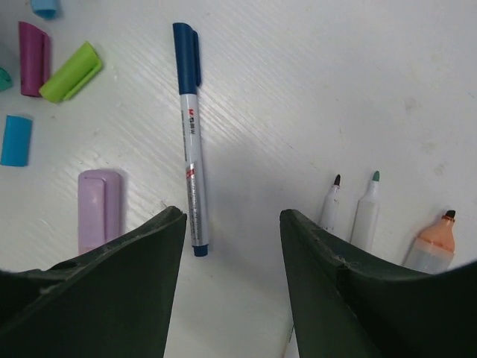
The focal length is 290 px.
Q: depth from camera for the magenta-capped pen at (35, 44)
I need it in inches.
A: Approximately 6.7 in
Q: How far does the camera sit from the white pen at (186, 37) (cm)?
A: Approximately 17.1 cm
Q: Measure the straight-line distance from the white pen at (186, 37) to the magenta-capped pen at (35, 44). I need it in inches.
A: Approximately 3.5 in
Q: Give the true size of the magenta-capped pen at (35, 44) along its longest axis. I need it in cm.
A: Approximately 4.0 cm
